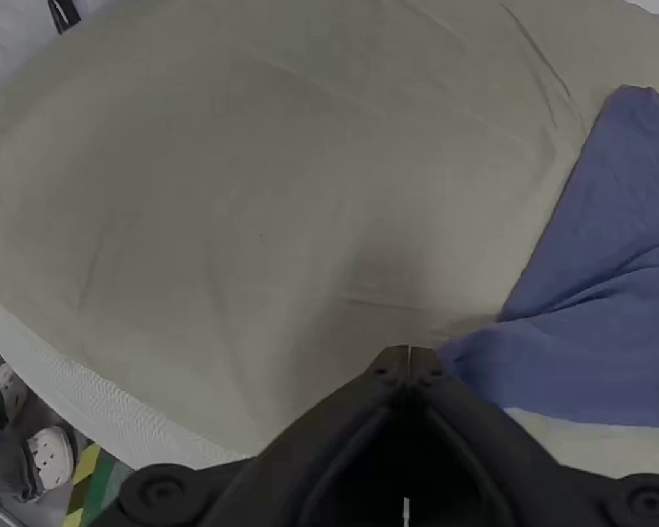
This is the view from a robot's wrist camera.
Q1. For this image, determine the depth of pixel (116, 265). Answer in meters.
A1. The depth is 0.241 m.

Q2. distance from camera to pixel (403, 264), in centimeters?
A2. Approximately 22.0 cm.

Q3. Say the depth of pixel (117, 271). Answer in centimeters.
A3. Approximately 23.8 cm.

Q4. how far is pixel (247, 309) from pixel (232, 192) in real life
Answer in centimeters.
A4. 9.3 cm or so.

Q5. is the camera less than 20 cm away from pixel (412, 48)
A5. no

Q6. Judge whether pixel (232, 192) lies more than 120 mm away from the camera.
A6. yes

